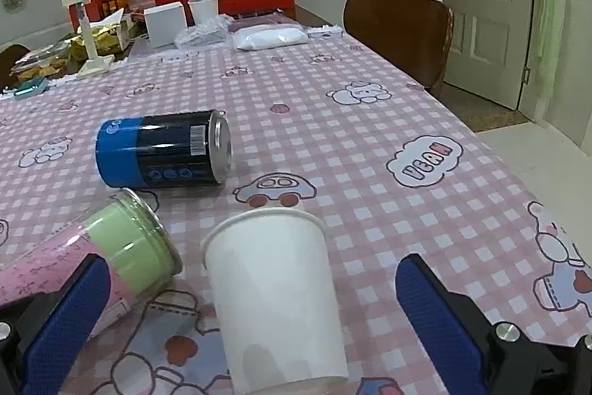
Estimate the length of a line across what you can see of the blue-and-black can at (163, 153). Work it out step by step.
Real size: about 6.4 cm
Endpoints: (160, 114), (166, 188)
Size in the image = sqrt((166 - 160)^2 + (188 - 114)^2) = 74 px
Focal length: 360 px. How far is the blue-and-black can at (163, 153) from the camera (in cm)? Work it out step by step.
Distance from the camera = focal length * real size / size in the image = 360 * 6.4 / 74 = 31.1 cm
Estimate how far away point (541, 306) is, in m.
0.163
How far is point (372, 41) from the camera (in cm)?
78.0
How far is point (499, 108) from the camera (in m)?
1.834
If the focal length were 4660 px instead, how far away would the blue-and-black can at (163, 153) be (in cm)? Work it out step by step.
Distance from the camera = focal length * real size / size in the image = 4660 * 6.4 / 74 = 403.0 cm
